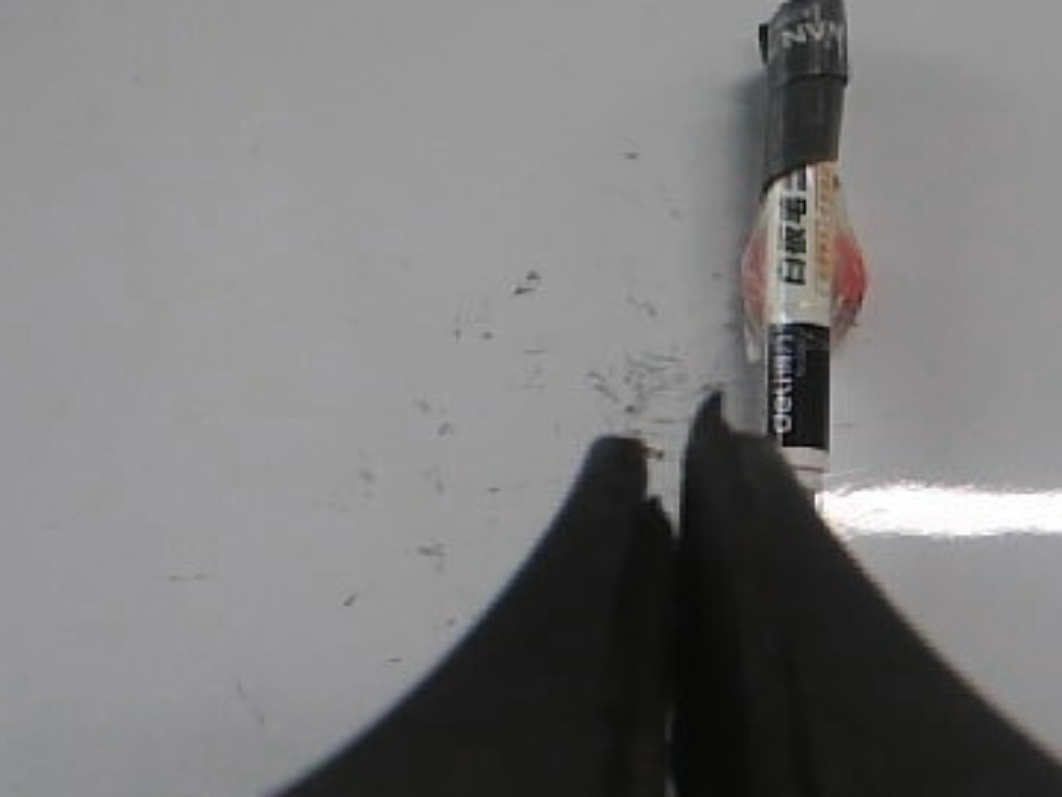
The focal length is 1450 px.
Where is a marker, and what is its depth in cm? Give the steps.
Pixel: (801, 269)
Edge pixels: (783, 3), (819, 487)
Apparent size = √((819 − 783)² + (487 − 3)²) = 485 px
Physical size ≈ 11.4 cm
Depth = focal length × physical size / apparent size = 1450 × 11.4 / 485 = 34.1 cm
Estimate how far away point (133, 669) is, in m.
0.34
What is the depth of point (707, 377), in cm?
35.0
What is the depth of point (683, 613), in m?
0.10
